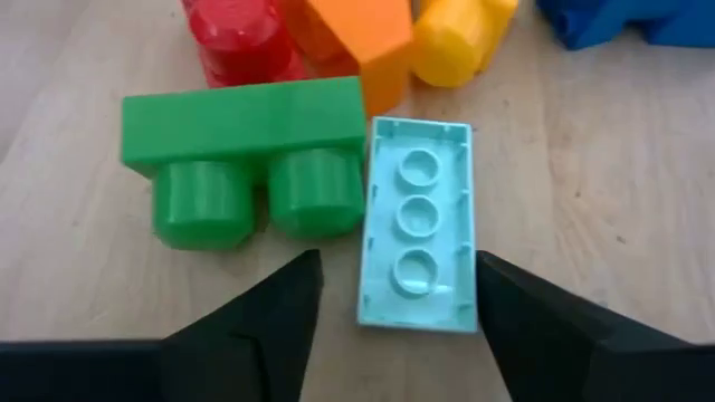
If the image is read out row by row starting from the top, is the pale teal brick at pixel (416, 225) reached after the green brick at pixel (247, 151)?
yes
If sunlight bounced off a mirror at the pale teal brick at pixel (416, 225) and landed on the green brick at pixel (247, 151), which way in the frame would the reflected light travel, left or right?
left
Which side of the image centre is crowded by the green brick at pixel (247, 151), left or right?
left
Reading the photo as a north-up map, which of the green brick at pixel (247, 151) or the pale teal brick at pixel (416, 225) would you reach first when walking in from its northern edge?
the green brick
